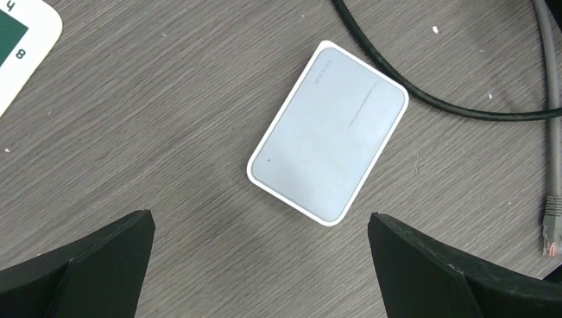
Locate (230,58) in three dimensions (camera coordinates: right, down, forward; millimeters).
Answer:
(-35, -69, 257)

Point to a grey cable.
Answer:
[551, 122]

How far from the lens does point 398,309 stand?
0.117 meters

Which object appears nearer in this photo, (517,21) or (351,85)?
(351,85)

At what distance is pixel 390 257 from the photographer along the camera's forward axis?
125 mm

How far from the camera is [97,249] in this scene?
9.8 cm

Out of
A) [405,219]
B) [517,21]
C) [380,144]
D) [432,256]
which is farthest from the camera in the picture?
[517,21]

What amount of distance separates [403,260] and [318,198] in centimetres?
12.0

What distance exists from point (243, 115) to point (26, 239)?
0.538ft

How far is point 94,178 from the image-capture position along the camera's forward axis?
24.1 centimetres

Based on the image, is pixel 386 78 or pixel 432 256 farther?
pixel 386 78

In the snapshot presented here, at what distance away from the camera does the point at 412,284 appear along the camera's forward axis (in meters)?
0.107

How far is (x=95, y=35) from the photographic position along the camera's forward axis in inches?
9.81

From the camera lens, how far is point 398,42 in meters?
0.271

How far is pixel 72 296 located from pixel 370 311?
0.214m

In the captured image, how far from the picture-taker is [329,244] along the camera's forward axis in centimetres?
25.4

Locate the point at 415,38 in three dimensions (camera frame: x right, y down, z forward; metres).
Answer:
(0.096, -0.086, 0.273)

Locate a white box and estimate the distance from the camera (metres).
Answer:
[327,133], 0.236 metres

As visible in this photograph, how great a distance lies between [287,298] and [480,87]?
0.666 ft
